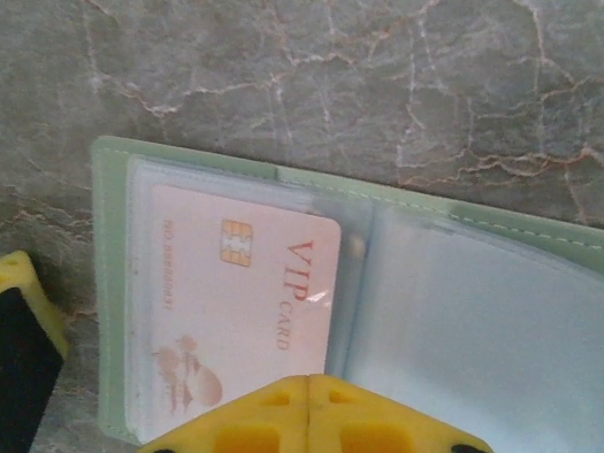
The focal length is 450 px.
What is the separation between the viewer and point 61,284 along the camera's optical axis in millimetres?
164

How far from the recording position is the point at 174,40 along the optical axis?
0.406 feet

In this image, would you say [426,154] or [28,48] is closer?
[426,154]

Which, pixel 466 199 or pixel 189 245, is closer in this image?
pixel 466 199

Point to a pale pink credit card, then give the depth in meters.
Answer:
(241, 299), 0.126 meters

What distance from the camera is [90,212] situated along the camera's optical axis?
151mm

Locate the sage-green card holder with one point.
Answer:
(511, 299)

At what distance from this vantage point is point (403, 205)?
106 mm

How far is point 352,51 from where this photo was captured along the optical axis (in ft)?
0.340

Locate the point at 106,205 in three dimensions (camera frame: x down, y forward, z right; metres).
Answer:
(-0.007, 0.147, -0.064)

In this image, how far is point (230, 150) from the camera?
0.123m

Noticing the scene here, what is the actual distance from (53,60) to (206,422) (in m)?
0.129

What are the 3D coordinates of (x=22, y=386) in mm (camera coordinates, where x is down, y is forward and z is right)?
(49, 138, -86)

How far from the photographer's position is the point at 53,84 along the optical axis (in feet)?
0.480

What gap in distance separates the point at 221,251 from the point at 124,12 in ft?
0.243

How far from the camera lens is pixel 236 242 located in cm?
12.4

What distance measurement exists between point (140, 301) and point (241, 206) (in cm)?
5.3

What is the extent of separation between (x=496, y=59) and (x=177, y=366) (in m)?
0.122

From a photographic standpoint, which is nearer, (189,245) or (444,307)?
(444,307)
